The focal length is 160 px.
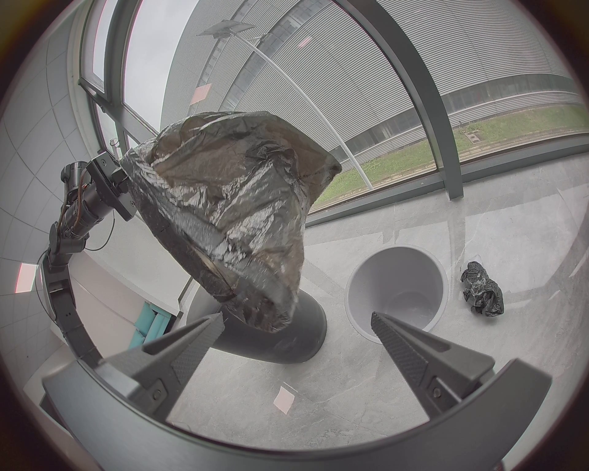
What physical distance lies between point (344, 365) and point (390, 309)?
0.24 m

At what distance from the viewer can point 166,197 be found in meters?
0.14

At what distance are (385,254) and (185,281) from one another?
11.856 ft

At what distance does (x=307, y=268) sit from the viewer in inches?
35.28

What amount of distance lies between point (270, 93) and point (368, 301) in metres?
0.89

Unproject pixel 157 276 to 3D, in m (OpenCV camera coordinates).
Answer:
(-2.525, 0.751, 2.335)

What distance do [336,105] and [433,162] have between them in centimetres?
50.1

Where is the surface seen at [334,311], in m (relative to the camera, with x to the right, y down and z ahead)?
(0.167, 0.312, 0.609)

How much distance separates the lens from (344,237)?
2.754 feet

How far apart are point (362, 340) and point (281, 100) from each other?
3.296 ft

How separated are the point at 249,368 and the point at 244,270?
89.9 centimetres

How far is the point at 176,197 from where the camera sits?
0.467ft

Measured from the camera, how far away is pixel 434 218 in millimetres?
506

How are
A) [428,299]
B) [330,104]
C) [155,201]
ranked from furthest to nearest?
1. [330,104]
2. [428,299]
3. [155,201]

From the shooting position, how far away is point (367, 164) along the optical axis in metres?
0.69

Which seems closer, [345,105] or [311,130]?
[345,105]

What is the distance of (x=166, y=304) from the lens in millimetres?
2287

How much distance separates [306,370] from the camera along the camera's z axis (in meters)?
0.51

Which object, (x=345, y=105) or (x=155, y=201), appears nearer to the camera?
(x=155, y=201)

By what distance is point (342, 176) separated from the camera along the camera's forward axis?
808 mm

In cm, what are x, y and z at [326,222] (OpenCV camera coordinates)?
(21.6, -9.1, 104.3)

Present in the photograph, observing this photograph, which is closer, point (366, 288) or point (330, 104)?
point (366, 288)

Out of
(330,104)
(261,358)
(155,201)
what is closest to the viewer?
(155,201)
